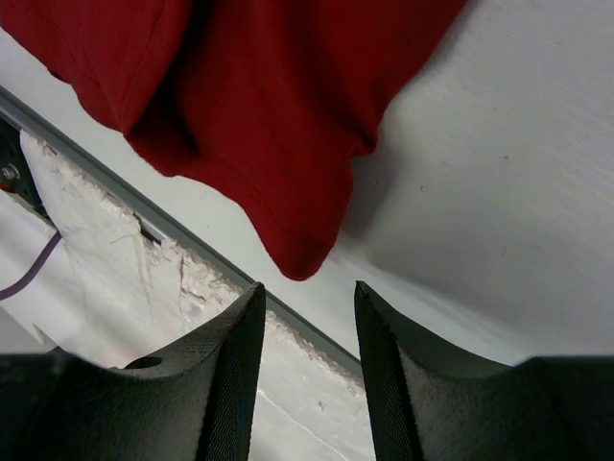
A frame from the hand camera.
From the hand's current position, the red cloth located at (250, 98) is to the left.
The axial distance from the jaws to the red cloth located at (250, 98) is 1.6 in.
